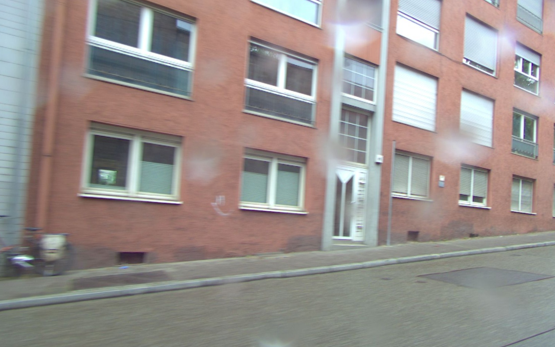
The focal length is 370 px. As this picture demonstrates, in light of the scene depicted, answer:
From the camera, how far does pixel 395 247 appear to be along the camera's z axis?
10.5 m

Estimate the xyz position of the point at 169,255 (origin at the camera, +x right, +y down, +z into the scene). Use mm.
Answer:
(-2423, 1775, 8110)

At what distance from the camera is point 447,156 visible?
13.4 meters

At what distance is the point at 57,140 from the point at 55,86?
1023mm

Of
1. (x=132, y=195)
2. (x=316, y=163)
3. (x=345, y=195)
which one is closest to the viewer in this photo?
(x=132, y=195)

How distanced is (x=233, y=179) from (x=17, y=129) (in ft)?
14.5

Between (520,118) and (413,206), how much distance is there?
8.29 m

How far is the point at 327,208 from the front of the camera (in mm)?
10369

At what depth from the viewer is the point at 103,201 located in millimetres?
7488

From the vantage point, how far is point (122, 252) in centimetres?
772

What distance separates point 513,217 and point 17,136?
57.3 ft

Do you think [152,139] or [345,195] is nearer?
[152,139]

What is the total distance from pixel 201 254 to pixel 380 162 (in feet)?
20.7

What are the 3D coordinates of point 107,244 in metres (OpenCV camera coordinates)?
(-3.51, 1.42, 7.48)

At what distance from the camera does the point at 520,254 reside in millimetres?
9806

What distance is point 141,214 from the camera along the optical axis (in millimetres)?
7864

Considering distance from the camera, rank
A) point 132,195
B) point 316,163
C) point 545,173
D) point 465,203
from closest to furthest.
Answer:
point 132,195
point 316,163
point 465,203
point 545,173

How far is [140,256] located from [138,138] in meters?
2.49

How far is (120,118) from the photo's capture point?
775 cm

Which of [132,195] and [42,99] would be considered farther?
[132,195]

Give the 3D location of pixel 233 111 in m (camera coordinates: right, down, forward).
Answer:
(-1.09, -1.46, 9.04)

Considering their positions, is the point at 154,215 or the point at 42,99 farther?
the point at 154,215

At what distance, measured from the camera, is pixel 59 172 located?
23.4 feet
